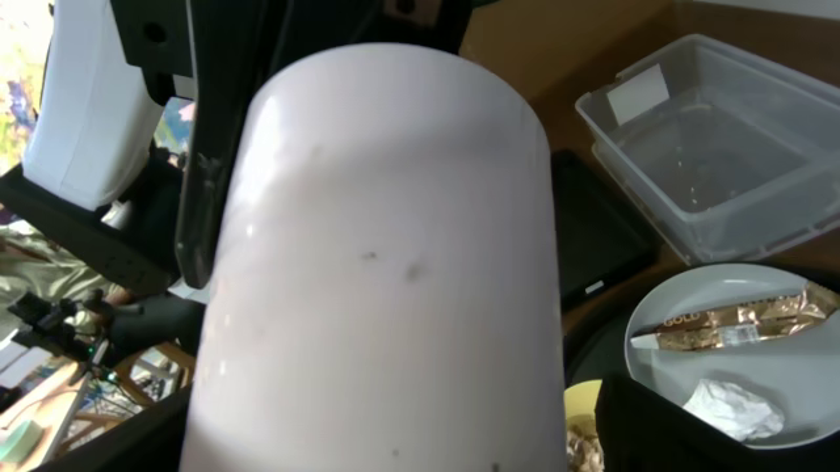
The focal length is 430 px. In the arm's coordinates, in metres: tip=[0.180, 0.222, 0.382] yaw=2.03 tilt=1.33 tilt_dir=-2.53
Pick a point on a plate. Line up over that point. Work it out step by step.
Plate: pixel (785, 369)
Going straight down, the gripper lands at: (415, 391)
Gap right in the image: about 0.148 m
Gap up in the image: about 0.159 m
Image right, in the arm's axes = (cos(yaw), sin(yaw)) = (cos(2.03), sin(2.03)) = (-0.443, 0.896)
Image up, in the arm's axes = (-sin(yaw), cos(yaw)) = (-0.896, -0.443)
Move = gap right * image right + gap up * image up = 0.148 * (-0.443, 0.896) + 0.159 * (-0.896, -0.443) = (-0.208, 0.062) m
Target = tip + move = (0.180, 0.222) + (-0.208, 0.062) = (-0.028, 0.284) m
Distance to move = sqrt((-0.208)^2 + 0.062^2) = 0.217 m
Lined up before the move (within 0.02 m)? 0.217 >= 0.02, so no
